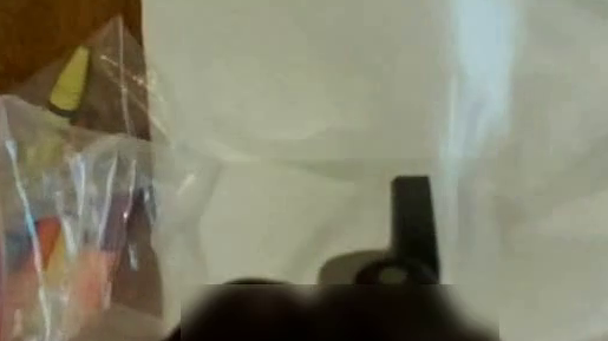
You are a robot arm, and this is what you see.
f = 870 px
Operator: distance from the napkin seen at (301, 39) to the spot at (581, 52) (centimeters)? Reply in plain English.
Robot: Straight-line distance, the napkin seen at (301, 39) to the spot at (581, 52): 7.1 cm.
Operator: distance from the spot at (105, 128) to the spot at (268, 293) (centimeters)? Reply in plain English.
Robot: The estimated distance from the spot at (268, 293) to the spot at (105, 128) is 16.3 cm.
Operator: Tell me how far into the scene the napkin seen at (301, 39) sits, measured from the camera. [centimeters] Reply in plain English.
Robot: From the viewpoint of this photo, the napkin seen at (301, 39) is 22.0 cm away.
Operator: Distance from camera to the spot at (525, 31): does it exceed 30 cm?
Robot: No
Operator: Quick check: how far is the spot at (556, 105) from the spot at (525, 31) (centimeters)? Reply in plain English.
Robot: Straight-line distance, the spot at (556, 105) to the spot at (525, 31): 2.1 cm.
